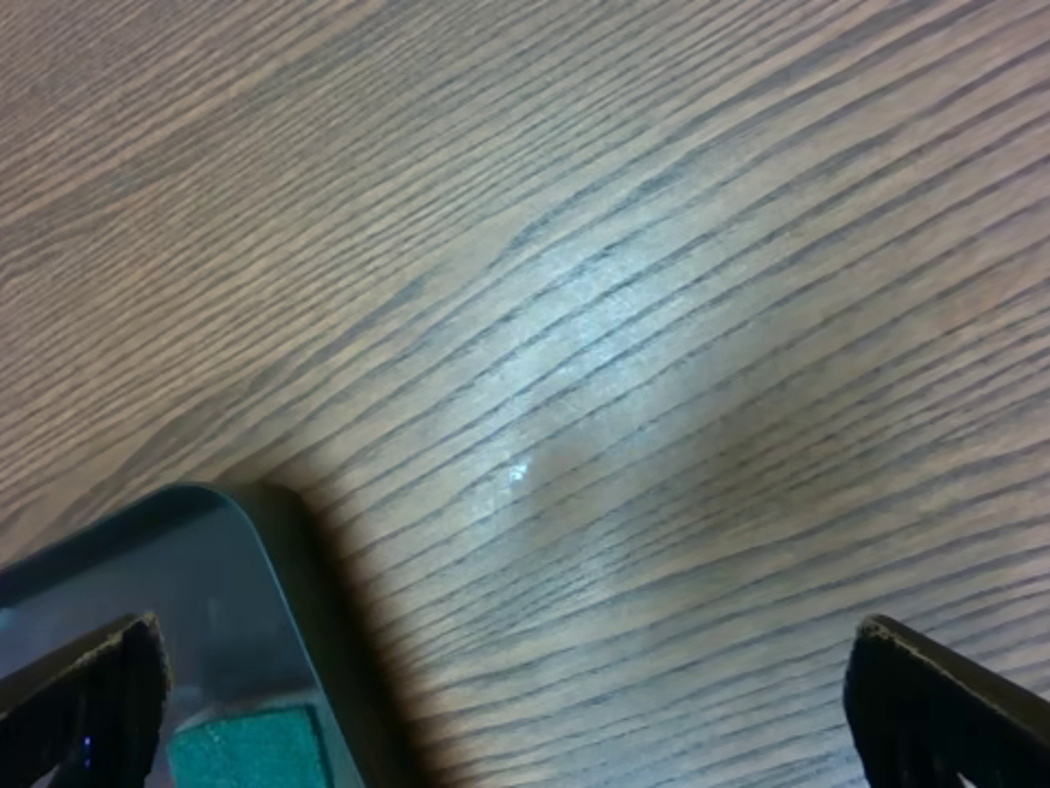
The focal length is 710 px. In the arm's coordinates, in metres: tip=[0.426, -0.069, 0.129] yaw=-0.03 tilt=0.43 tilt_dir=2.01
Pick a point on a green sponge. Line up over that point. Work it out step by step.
Green sponge: at (250, 751)
Going straight down, the gripper lands at: (591, 484)
Offset right in the image ~ -0.116 m
Offset up in the image ~ -0.097 m
Image right, in the arm's axes = (cos(yaw), sin(yaw)) = (cos(-0.03), sin(-0.03)) = (1.000, -0.030)
Image up, in the arm's axes = (-sin(yaw), cos(yaw)) = (0.030, 1.000)
Move = offset right * image right + offset up * image up = -0.116 * (1.000, -0.030) + (-0.097) * (0.030, 1.000) = (-0.119, -0.094) m
Goal = tip + move = (0.426, -0.069) + (-0.119, -0.094) = (0.307, -0.163) m
Length of the move = sqrt((-0.119)**2 + (-0.094)**2) = 0.152 m
Lined up before the move (within 0.02 m)? 0.152 >= 0.02, so no
